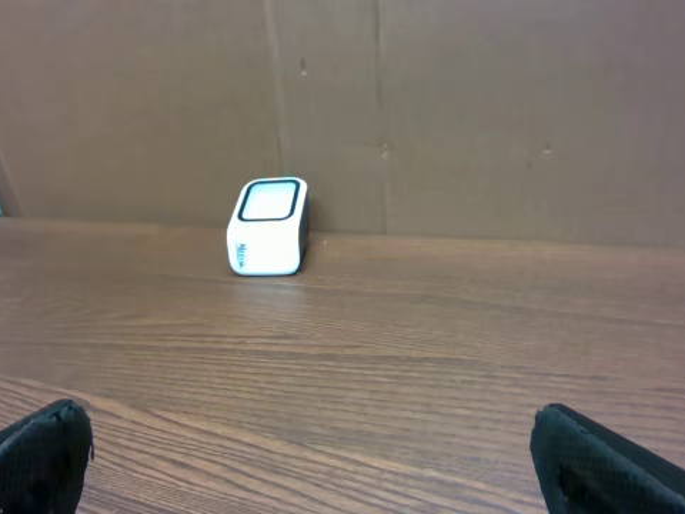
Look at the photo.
### please estimate depth for the point at 291,381
Tell me briefly.
Close to 385 millimetres.

### How far does the camera sit from the point at 655,339? Tell me briefly.
That's 404 millimetres.

### I'd like to know the distance between the point at 127,186 and the point at 291,381. Tell me briefly.
About 573 millimetres apart.

### distance from camera to the point at 127,186? Tell me briefly.
About 790 millimetres.

### is the point at 307,43 more distant from the lens than the point at 344,486
Answer yes or no.
Yes

### Quick one: the point at 327,273 or the point at 535,399, which is farther out from the camera? Tell me briefly.
the point at 327,273

